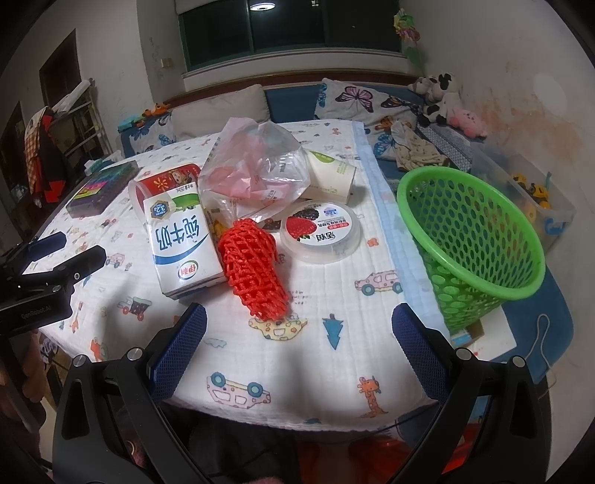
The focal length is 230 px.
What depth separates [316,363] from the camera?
0.16 meters

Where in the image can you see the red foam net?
[253, 268]

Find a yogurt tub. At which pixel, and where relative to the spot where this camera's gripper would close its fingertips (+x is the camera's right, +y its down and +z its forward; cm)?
[321, 231], offset (2.3, -4.6, 11.7)

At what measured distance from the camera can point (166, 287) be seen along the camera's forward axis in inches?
7.03

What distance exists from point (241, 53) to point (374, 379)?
2.40m

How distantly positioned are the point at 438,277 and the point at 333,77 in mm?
1607

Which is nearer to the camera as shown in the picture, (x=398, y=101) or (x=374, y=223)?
(x=374, y=223)

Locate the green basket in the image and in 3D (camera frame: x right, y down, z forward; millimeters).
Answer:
(472,238), at (355, -2, 373)

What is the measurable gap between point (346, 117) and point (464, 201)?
95.5 centimetres

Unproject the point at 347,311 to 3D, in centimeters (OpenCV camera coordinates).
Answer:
(4.3, 6.4, 19.5)

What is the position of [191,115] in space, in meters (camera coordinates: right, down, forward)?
(-0.641, -0.741, 1.112)

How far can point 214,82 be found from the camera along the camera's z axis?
1643mm

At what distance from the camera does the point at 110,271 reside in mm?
253

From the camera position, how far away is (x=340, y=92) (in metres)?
1.07

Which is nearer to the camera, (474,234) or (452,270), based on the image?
(452,270)

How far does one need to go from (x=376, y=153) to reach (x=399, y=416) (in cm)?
112.7

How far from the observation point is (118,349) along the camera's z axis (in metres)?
0.17

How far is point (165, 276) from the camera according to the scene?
18.2 centimetres

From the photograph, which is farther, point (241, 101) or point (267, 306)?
point (241, 101)

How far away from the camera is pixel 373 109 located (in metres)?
1.07
